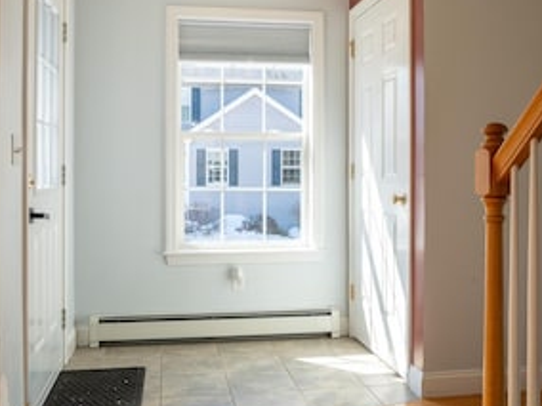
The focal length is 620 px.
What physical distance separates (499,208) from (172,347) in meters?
2.77

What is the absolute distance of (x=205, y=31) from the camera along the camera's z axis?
4.14 meters

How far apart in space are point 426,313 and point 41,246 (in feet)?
6.28

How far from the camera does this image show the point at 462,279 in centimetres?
315

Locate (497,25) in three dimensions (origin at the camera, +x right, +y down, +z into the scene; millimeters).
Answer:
(1163, -914, 3135)

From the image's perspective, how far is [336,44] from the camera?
420cm

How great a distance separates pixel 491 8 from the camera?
312 cm

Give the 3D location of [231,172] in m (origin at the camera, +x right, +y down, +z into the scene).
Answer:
(-0.27, -0.21, 4.25)

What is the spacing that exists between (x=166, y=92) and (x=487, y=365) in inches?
114

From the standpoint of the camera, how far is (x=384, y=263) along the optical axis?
3.66 meters

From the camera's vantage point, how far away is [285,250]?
422cm

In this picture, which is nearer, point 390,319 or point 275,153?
point 390,319

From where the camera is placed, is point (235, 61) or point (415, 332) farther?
point (235, 61)

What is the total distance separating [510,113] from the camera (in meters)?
3.16

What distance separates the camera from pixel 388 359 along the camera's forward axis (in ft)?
11.9

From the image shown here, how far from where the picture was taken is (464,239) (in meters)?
3.14

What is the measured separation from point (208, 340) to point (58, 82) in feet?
6.25

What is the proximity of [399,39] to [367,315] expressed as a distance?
1.72m

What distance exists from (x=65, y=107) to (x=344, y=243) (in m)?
2.03

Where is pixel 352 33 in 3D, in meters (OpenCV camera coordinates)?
(0.55, -1.15, 4.12)

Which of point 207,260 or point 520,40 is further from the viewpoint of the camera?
point 207,260
